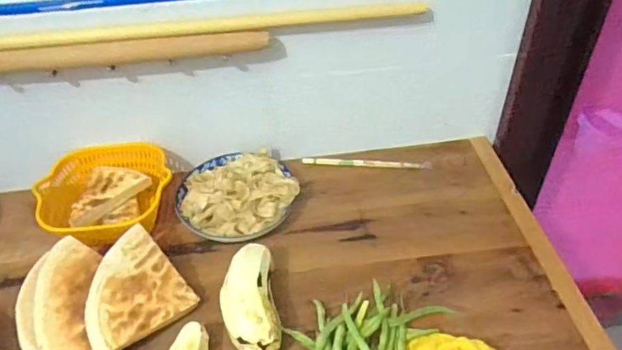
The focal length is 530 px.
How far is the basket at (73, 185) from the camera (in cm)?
80.1
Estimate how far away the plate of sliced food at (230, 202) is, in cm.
80.7
